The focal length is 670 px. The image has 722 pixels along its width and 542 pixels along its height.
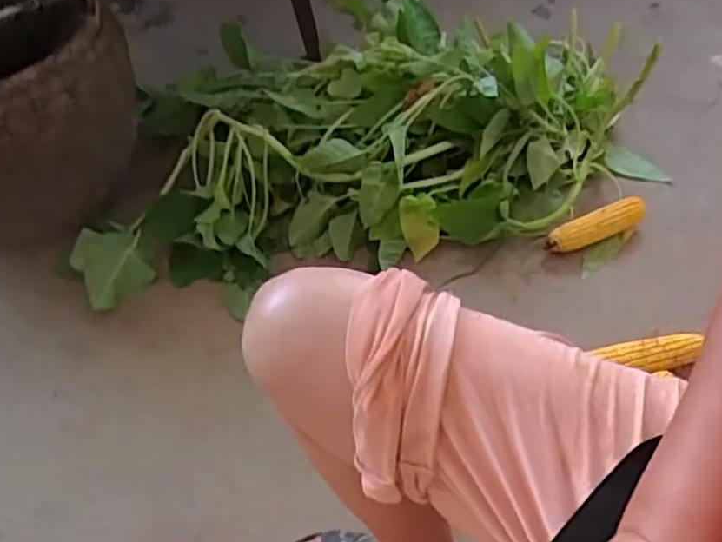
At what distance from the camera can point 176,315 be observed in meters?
1.04

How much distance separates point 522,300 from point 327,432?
23.87 inches

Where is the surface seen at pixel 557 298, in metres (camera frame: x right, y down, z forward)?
(0.307, 0.044, 1.018)

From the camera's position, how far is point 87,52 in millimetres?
941

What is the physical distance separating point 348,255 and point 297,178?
14.7 centimetres

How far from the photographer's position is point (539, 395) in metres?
0.41

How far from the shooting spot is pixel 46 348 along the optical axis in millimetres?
979

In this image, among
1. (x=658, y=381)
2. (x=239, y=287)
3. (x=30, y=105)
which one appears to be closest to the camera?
(x=658, y=381)

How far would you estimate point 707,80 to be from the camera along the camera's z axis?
139.7 cm

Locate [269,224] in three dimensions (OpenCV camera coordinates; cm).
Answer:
(-14.4, -7.2, 111.6)

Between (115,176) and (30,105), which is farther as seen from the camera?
(115,176)

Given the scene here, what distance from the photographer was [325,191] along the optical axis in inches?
43.25

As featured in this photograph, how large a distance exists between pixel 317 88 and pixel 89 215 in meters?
0.42

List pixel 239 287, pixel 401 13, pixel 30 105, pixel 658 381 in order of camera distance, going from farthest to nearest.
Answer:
pixel 401 13
pixel 239 287
pixel 30 105
pixel 658 381

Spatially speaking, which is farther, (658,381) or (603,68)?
(603,68)

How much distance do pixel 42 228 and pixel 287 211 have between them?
1.193ft

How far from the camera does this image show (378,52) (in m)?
1.12

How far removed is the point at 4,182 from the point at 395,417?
2.445 feet

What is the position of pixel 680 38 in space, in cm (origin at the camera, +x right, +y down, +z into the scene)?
(73.2, -52.8, 151.3)

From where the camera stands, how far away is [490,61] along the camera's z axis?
122.5 centimetres

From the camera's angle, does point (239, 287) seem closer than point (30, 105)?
No

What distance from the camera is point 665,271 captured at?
1.06 metres

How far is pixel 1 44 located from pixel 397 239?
0.61 m
